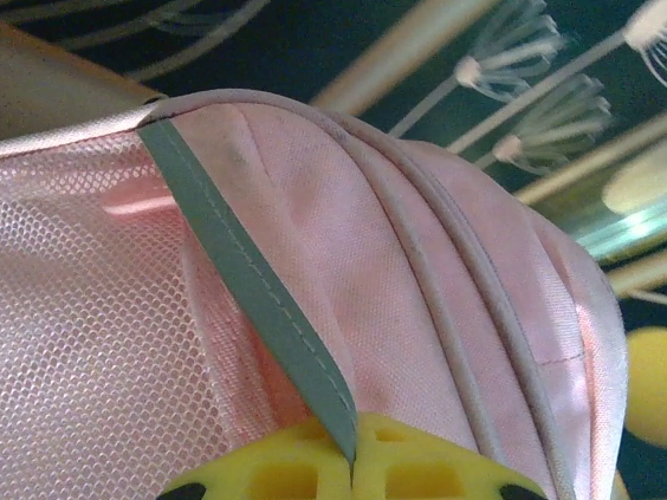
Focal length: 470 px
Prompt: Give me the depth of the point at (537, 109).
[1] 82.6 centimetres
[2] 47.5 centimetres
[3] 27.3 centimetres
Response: [2] 47.5 centimetres

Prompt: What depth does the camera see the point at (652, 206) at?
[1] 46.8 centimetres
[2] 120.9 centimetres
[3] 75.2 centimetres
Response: [3] 75.2 centimetres

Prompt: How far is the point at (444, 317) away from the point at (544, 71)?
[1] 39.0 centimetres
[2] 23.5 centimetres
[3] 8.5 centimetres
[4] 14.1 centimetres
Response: [1] 39.0 centimetres

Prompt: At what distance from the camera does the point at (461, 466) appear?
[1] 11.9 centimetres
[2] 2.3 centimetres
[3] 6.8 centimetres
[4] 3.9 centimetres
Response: [3] 6.8 centimetres

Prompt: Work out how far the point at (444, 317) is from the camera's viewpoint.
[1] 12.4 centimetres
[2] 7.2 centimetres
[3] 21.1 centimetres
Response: [1] 12.4 centimetres

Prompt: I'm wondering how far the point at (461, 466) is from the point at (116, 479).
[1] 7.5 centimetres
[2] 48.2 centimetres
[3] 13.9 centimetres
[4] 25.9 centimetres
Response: [1] 7.5 centimetres

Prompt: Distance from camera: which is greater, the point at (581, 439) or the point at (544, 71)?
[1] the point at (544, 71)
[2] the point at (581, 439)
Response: [1] the point at (544, 71)

